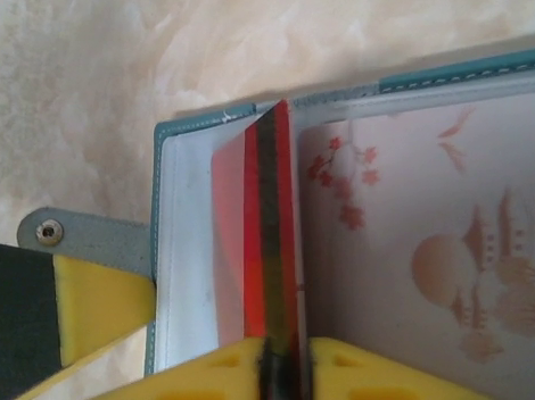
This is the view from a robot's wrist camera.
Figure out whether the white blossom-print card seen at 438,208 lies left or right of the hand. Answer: Right, that's it.
